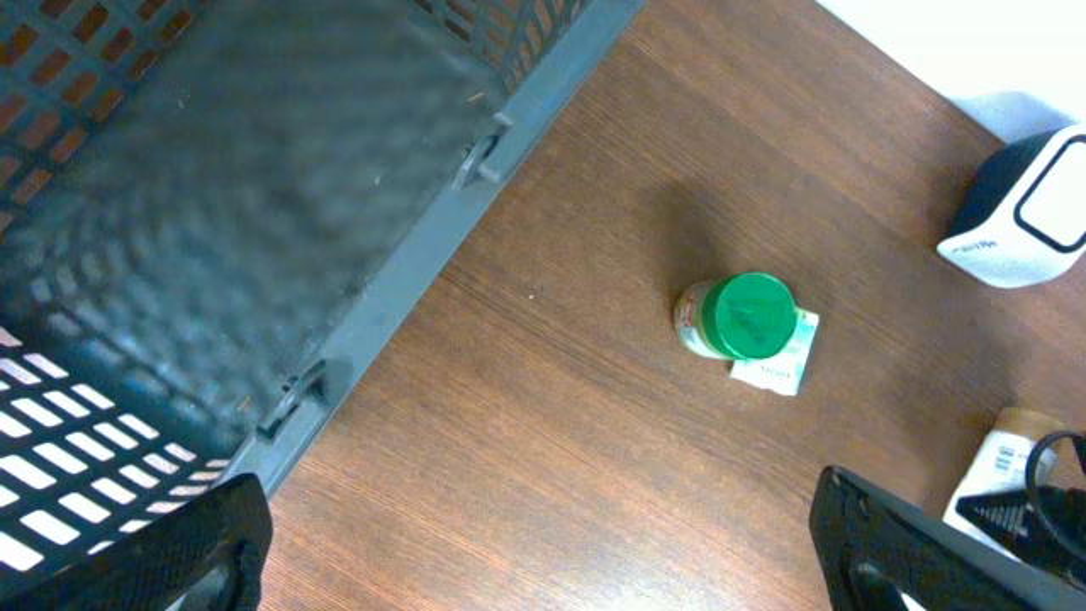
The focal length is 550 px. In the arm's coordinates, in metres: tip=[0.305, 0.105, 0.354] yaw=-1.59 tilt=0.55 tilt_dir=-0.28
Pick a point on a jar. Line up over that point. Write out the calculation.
Jar: at (737, 314)
Going straight down, the gripper lands at: (473, 377)
Offset right in the image: about 0.189 m
Offset up in the image: about 0.051 m
Image right, in the arm's axes = (cos(yaw), sin(yaw)) = (cos(-1.59), sin(-1.59)) = (-0.019, -1.000)
Image up, in the arm's axes = (-sin(yaw), cos(yaw)) = (1.000, -0.019)
Move = offset right * image right + offset up * image up = 0.189 * (-0.019, -1.000) + 0.051 * (1.000, -0.019) = (0.047, -0.190) m
New position = tip + move = (0.305, 0.105) + (0.047, -0.190) = (0.352, -0.085) m
Distance to move = sqrt(0.047^2 + (-0.190)^2) = 0.196 m
Already lined up (within 0.02 m)? 0.196 >= 0.02, so no
